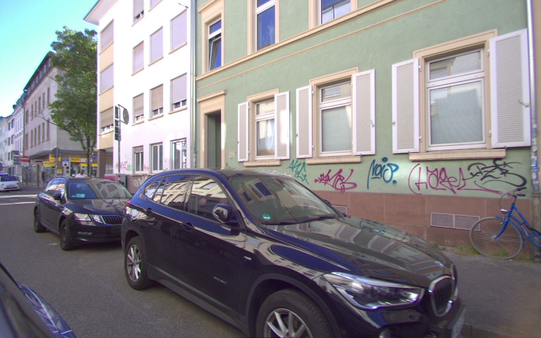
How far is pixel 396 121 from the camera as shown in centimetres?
594

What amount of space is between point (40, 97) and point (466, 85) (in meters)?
41.9

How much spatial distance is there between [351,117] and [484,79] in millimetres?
2639

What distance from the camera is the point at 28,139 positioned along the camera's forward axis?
38161 millimetres

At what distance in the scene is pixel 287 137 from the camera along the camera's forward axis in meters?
7.88

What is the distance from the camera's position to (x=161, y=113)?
12.9 meters

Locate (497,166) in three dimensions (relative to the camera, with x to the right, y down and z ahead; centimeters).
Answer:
(396, -2, 482)

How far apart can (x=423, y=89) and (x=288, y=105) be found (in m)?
3.37

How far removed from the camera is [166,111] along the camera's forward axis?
12.6m

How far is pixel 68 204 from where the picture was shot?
588cm

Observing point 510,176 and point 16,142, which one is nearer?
point 510,176

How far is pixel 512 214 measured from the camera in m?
4.45

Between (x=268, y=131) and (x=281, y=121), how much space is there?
2.85 ft

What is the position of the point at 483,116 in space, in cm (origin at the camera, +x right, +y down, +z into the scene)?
(398, -92, 516)

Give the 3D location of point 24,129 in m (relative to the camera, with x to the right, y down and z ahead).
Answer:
(-35.13, -5.45, 40.93)

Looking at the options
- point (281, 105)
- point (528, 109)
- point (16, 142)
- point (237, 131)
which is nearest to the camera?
point (528, 109)

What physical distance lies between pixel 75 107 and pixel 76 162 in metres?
8.93

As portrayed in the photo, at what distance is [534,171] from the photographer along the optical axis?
4.53 meters

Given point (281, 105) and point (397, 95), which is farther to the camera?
point (281, 105)

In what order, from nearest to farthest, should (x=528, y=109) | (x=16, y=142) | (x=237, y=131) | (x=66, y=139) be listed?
(x=528, y=109) < (x=237, y=131) < (x=66, y=139) < (x=16, y=142)

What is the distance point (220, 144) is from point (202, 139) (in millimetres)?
1022

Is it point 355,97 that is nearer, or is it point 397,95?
point 397,95

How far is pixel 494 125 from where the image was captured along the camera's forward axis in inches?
191
